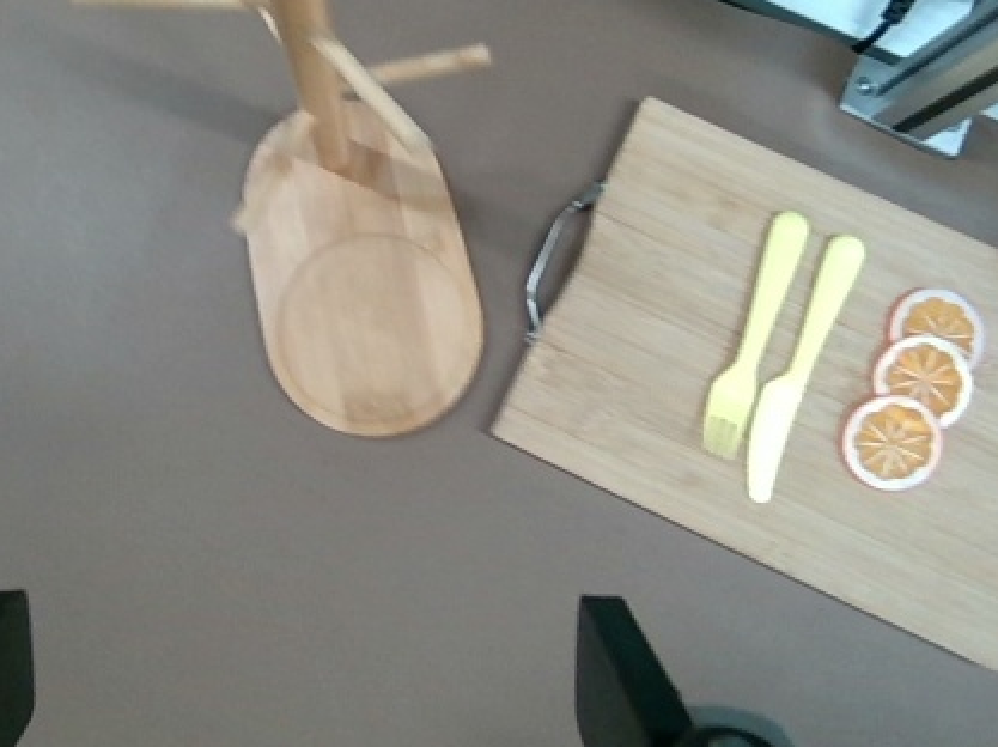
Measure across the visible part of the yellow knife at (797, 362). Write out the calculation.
True size ≈ 17.0 cm
Edge pixels: (746, 493), (849, 234)
Size in pixels = √((849 − 746)² + (493 − 234)²) = 279 px
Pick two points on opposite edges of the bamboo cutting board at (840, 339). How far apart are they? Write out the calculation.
True size ≈ 23.5 cm
Edge pixels: (745, 554), (899, 208)
Size in pixels = √((899 − 745)² + (554 − 208)²) = 379 px
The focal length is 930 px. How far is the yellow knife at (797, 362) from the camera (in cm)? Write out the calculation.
Distance = focal length × true size / size in pixels = 930 × 17.0 / 279 = 56.7 cm
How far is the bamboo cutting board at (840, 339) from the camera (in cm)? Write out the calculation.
Distance = focal length × true size / size in pixels = 930 × 23.5 / 379 = 57.7 cm
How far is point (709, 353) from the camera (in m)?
0.568
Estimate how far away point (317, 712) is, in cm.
56.7
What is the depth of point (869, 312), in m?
0.567
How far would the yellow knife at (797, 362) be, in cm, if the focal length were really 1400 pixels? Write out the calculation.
Distance = focal length × true size / size in pixels = 1400 × 17.0 / 279 = 85.3 cm
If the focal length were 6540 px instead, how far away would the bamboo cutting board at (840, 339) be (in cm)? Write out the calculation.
Distance = focal length × true size / size in pixels = 6540 × 23.5 / 379 = 405.5 cm
